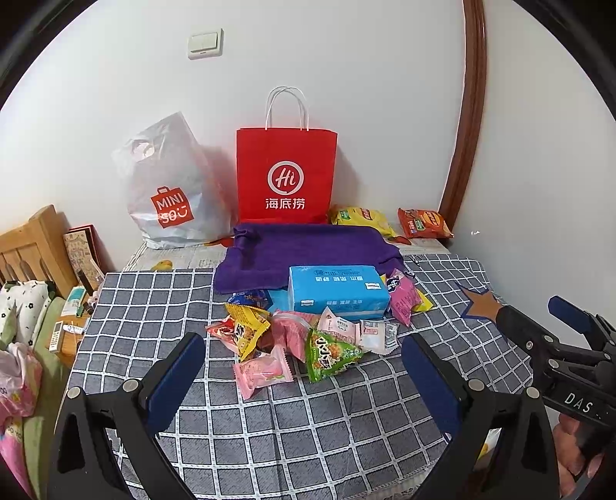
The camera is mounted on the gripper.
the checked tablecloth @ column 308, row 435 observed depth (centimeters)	22
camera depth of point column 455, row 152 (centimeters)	61
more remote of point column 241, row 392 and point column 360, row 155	point column 360, row 155
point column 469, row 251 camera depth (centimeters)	65
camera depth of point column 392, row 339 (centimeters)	33
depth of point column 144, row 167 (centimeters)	38
